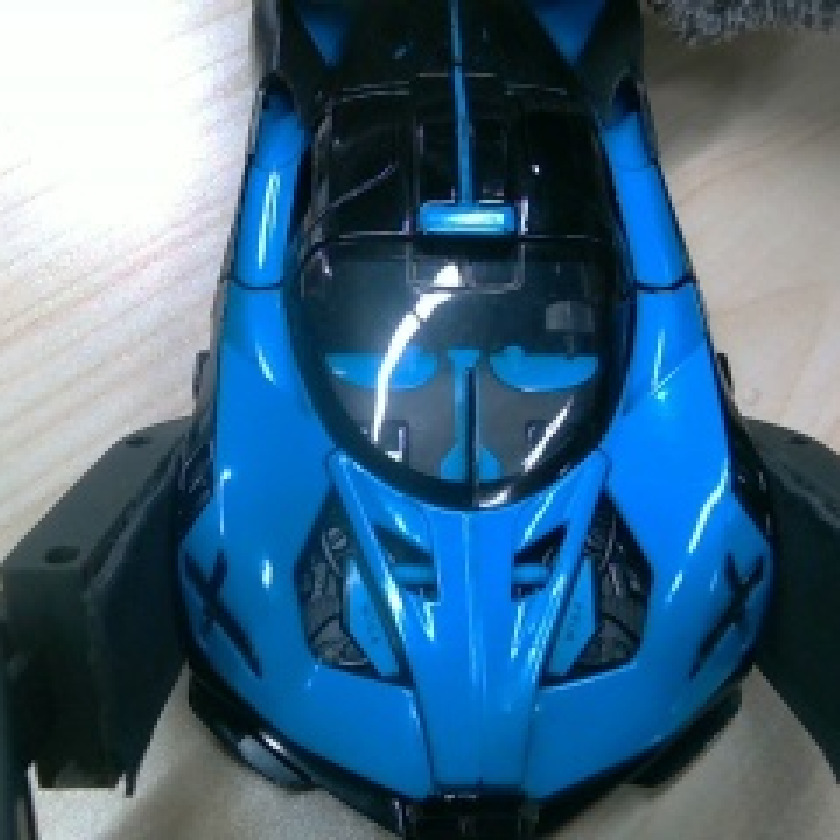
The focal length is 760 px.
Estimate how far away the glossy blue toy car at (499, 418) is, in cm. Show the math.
True span ~ 5.7 cm
Opposite edges: (197, 418), (736, 418)
Span in pixels = 736 - 197 = 539 px
Distance from the camera = focal length * true span / span in pixels = 760 * 5.7 / 539 = 8.0 cm
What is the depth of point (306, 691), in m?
0.071
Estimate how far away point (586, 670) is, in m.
0.071
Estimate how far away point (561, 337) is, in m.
0.083
